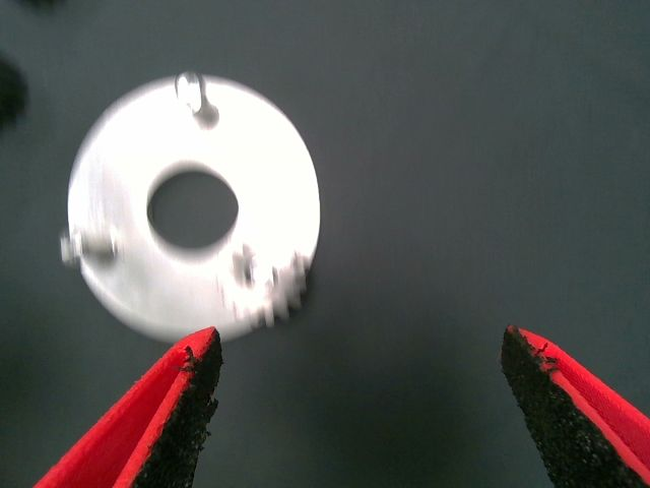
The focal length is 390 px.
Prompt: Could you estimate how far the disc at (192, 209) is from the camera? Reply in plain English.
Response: Approximately 21.5 cm.

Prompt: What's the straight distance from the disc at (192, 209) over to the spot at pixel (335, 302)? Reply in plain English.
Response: ~9.4 cm

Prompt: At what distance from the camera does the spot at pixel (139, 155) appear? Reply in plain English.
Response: Somewhere near 21.0 cm.

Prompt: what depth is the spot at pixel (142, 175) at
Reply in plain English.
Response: It's roughly 21.0 cm from the lens.

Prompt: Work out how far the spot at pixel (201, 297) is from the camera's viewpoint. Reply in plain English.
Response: Close to 20.9 cm.

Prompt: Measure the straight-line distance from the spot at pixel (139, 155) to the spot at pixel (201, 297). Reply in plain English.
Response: Around 8.4 cm.

